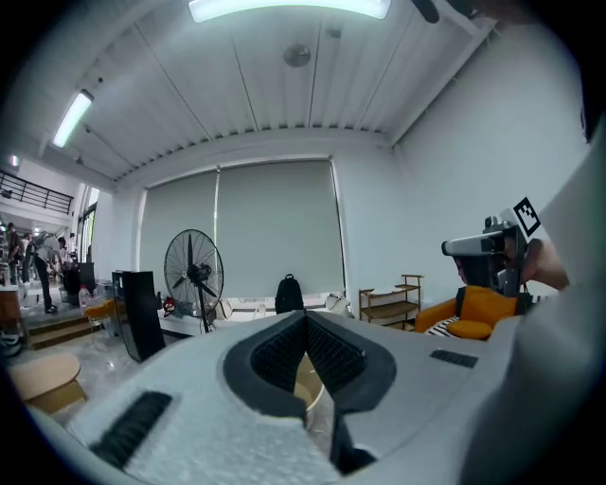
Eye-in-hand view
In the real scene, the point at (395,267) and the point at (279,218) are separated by 1.66 m, point to point.
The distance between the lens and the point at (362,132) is 1.78 m.
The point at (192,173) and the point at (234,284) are 1.92 m apart.
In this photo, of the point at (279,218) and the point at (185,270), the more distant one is the point at (279,218).
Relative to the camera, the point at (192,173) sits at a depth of 1.88 m.
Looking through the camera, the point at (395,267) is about 1.65 m away.
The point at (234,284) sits 1.75 m from the camera.
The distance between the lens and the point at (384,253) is 1.67 m.
